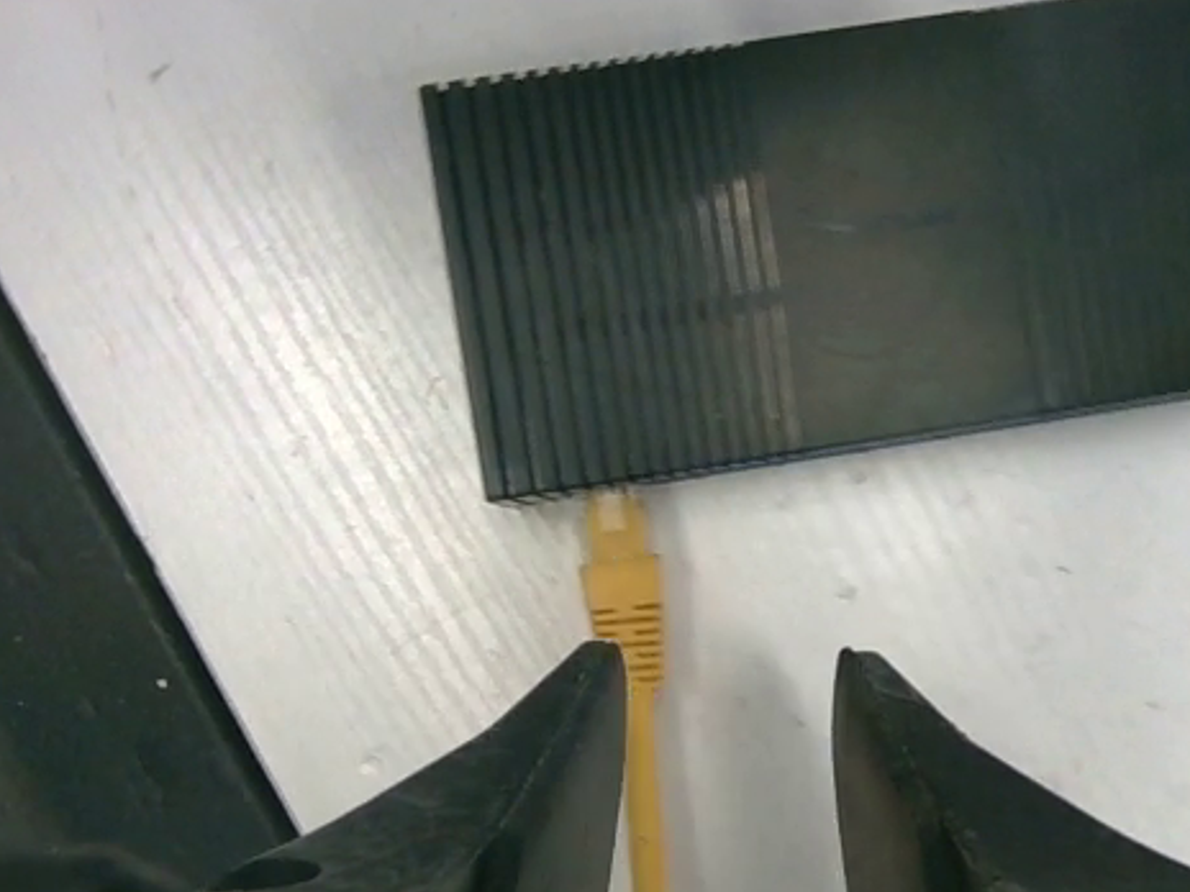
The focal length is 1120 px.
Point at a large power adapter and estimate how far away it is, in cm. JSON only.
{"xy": [842, 239], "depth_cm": 17.4}
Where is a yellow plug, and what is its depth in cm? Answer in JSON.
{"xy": [624, 585], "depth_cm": 19.0}
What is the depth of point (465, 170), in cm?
17.1
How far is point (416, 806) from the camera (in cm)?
9.0
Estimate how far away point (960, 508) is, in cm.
20.2
